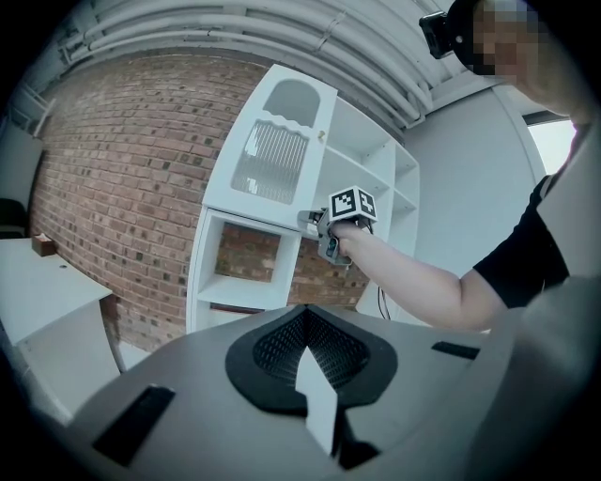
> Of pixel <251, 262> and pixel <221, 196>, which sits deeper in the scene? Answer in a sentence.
From the camera's viewpoint, the farther of pixel <251, 262> and pixel <221, 196> is pixel <251, 262>.
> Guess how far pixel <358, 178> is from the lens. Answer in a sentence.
The camera is separated from pixel <358, 178> by 60.4 centimeters.
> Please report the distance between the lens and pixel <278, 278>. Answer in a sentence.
Seen from the camera, pixel <278, 278> lies at a depth of 53.3 centimeters.
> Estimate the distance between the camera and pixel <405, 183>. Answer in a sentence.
Judging by eye, pixel <405, 183> is 80.8 centimeters from the camera.
